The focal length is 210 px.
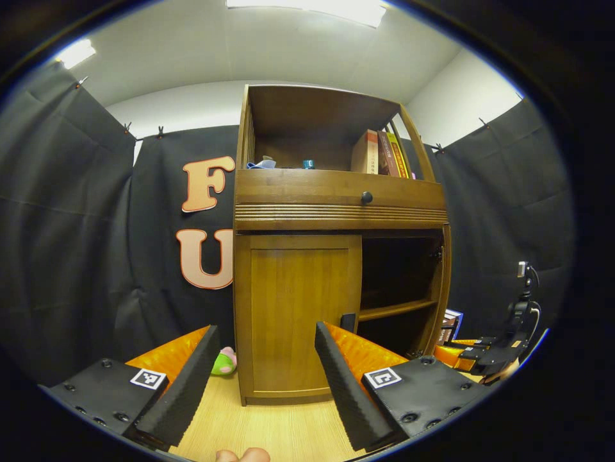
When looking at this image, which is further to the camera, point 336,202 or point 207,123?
point 207,123

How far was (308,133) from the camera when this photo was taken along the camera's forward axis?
33.49 inches

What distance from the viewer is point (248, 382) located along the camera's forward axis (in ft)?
1.208

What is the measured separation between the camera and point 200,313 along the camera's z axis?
2.676 ft

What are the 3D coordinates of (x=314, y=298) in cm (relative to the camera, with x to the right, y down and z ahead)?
(2.0, 16.3, 42.2)

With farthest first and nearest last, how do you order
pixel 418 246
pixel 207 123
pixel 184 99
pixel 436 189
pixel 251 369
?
1. pixel 184 99
2. pixel 207 123
3. pixel 418 246
4. pixel 436 189
5. pixel 251 369

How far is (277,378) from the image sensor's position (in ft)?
1.255

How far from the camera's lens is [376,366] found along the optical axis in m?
0.083

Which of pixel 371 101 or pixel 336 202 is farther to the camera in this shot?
pixel 371 101

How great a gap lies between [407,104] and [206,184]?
252.6 centimetres

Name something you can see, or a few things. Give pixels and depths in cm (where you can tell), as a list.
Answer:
- table (266, 430)
- cabinet (337, 199): 43.8 cm

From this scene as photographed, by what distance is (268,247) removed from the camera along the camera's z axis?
0.408 metres

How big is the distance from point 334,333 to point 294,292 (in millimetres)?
293

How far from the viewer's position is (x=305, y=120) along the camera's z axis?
0.762 m

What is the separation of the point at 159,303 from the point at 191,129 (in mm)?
1132

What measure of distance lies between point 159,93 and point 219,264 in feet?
6.695

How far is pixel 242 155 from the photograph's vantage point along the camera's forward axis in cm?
46.3

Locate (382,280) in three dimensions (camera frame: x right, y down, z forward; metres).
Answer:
(0.322, 0.226, 0.798)
